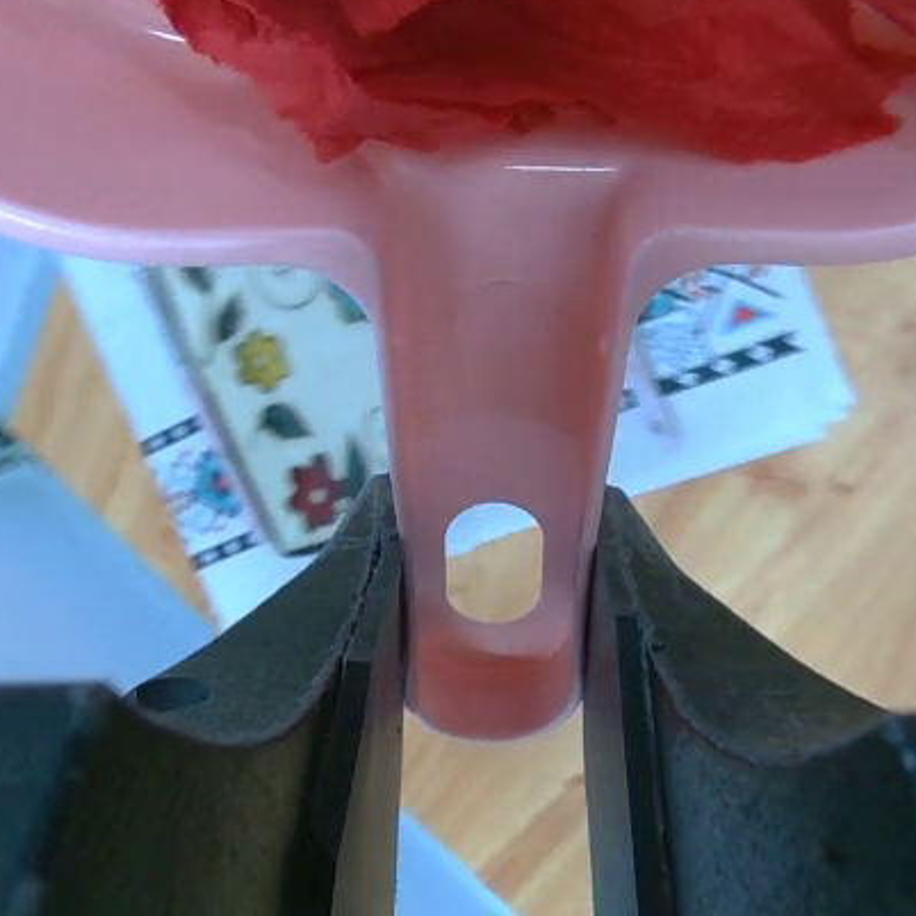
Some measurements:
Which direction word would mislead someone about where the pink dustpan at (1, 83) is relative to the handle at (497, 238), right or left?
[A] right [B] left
[A]
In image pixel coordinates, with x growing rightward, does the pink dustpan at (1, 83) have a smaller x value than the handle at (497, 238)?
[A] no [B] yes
[B]
